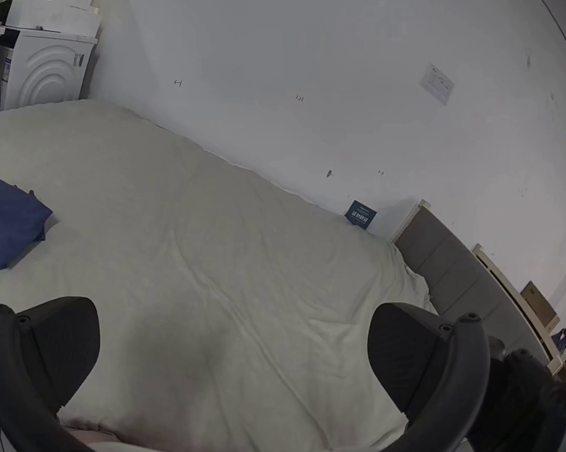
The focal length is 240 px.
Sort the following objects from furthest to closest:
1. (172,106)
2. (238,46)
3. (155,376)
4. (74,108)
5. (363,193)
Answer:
(363,193), (172,106), (238,46), (74,108), (155,376)

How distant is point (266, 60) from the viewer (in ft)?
3.349

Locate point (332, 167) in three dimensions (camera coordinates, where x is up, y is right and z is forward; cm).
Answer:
(31.4, 27.7, 130.1)

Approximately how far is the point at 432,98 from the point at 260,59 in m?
0.995

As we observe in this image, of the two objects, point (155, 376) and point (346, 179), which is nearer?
point (155, 376)

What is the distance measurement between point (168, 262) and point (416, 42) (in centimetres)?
153.7

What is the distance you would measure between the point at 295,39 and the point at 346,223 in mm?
1010

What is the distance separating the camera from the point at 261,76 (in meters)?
1.061

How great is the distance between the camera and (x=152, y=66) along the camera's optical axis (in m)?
0.992

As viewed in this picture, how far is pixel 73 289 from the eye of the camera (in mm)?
300

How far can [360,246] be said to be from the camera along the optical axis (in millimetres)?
1125

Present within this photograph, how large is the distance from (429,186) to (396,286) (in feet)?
2.590

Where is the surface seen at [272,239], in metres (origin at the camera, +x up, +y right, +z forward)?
(-0.043, -0.034, 0.786)

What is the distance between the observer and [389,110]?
1.148 metres

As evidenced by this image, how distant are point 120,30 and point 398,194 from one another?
1963mm

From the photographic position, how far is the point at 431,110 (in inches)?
44.85

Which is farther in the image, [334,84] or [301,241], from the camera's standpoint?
[334,84]

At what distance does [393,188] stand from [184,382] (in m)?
1.398

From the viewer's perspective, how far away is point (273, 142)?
1229mm

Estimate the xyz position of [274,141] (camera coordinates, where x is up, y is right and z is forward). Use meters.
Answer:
(0.446, -0.040, 1.225)

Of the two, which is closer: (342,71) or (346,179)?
(342,71)

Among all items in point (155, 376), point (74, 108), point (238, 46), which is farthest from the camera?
point (238, 46)

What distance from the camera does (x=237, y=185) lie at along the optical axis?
0.987m
